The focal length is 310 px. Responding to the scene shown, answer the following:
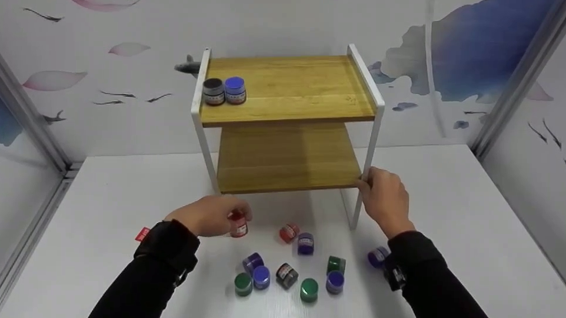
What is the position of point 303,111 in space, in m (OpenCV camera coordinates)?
(0.032, -0.076, 0.493)

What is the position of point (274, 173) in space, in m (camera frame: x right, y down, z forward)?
(-0.017, 0.028, 0.634)

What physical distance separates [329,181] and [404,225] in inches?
6.96

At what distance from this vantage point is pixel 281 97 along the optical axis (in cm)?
52.1

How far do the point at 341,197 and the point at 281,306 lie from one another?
0.300 metres

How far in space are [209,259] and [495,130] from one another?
0.819 metres

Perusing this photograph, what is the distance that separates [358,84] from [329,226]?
0.349 m

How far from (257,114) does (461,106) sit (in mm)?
630

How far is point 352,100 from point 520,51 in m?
0.516

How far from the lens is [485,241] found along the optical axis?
69.3 centimetres

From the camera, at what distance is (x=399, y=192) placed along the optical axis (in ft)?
1.745

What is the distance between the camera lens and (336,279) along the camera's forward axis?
24.56 inches

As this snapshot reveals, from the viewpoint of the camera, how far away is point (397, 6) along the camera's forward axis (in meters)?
0.630

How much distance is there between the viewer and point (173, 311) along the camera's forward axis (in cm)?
60.4

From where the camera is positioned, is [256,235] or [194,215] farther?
[256,235]

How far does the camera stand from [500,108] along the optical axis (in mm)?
818

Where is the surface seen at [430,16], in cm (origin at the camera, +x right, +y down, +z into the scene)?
(31.5, -30.4, 64.8)

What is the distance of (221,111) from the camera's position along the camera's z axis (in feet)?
1.619

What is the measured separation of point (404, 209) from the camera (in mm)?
519
